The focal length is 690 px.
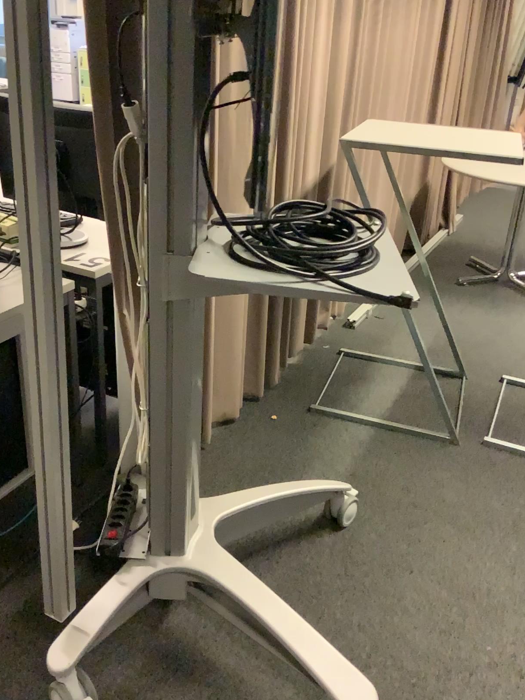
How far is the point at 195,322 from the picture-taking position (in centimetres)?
147

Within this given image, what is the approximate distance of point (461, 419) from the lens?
284 cm

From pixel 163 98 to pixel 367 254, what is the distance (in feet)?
1.63

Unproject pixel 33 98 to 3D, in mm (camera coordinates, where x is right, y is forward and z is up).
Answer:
(-362, 1063, 397)

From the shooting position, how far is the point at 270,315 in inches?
113

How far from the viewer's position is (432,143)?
243 cm

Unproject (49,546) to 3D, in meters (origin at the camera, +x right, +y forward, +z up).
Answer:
(-0.45, 1.47, -0.41)

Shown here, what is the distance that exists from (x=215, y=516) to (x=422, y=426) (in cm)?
120

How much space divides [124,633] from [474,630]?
3.04 feet

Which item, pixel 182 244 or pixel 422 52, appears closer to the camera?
pixel 182 244

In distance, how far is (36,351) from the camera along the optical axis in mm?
1289

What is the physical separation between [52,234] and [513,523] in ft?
5.91

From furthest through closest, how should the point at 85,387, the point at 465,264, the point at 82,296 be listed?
the point at 465,264 > the point at 85,387 > the point at 82,296

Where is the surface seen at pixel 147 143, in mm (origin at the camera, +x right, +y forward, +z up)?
(-220, 1293, 393)

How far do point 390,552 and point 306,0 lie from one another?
1.88m

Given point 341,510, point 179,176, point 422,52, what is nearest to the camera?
point 179,176

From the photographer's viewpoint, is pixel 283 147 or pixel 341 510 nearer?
pixel 341 510

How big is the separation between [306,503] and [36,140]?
4.62 ft

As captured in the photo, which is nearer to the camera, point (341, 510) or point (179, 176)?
point (179, 176)

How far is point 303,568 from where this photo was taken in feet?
6.72

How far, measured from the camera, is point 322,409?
2868mm

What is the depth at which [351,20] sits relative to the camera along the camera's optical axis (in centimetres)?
287

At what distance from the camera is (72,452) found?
7.92 feet
